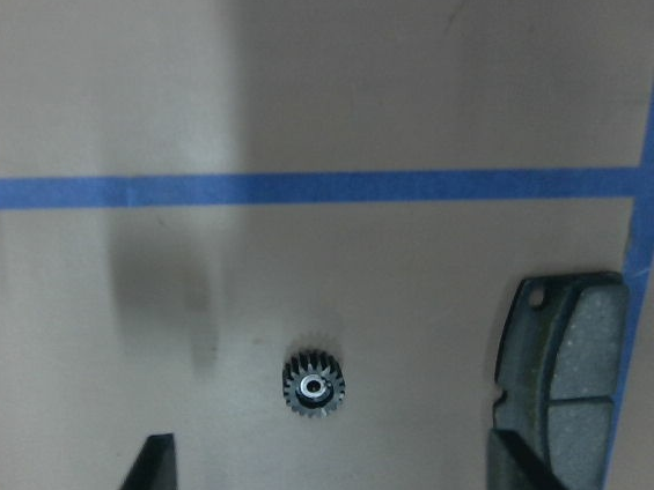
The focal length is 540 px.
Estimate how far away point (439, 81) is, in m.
0.17
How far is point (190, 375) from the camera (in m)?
0.20
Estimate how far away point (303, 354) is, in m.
0.20
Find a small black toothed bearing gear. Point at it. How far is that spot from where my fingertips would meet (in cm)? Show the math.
Where the fingertips would meet: at (328, 445), depth: about 16.0 cm
Small black toothed bearing gear: at (313, 376), depth: about 19.7 cm
Forward = object depth - fingertip depth = 19.7 - 16.0 = 3.7 cm
Right of the fingertips: about -0.3 cm
Down from the fingertips: about -1.2 cm
Total distance = sqrt(forward^2 + right^2 + down^2) = sqrt(3.7^2 + (-0.3)^2 + (-1.2)^2) = 3.9 cm
